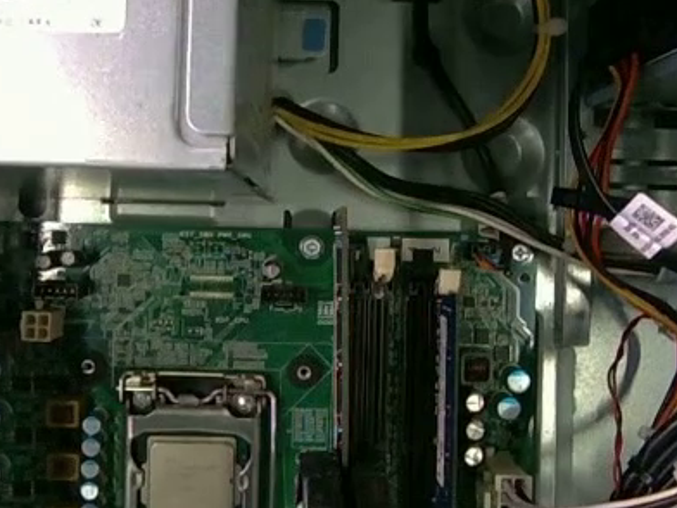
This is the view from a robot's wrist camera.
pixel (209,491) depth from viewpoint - 23.3 cm
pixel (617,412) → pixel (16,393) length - 21.1 cm
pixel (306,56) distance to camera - 24.5 cm
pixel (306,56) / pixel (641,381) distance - 17.0 cm
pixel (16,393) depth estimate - 23.4 cm
